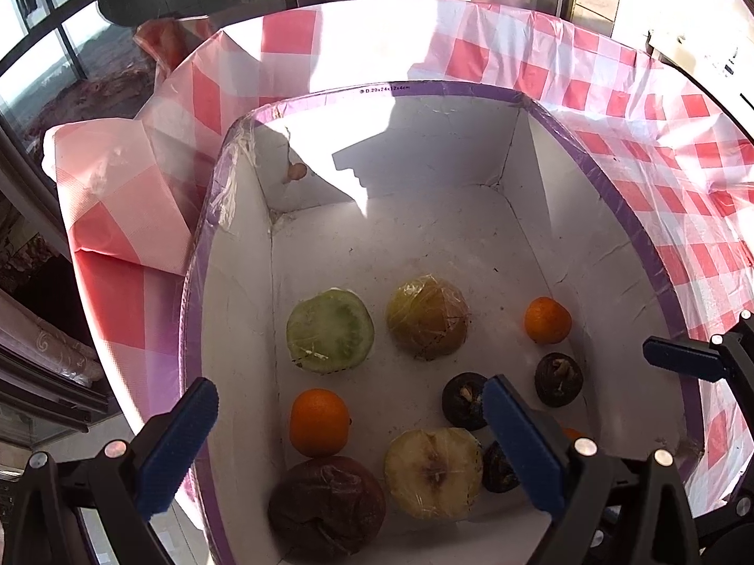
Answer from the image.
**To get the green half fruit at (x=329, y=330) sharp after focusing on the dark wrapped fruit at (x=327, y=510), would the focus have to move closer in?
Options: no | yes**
no

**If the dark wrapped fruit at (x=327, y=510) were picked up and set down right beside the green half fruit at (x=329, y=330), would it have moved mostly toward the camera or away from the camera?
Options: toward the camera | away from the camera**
away from the camera

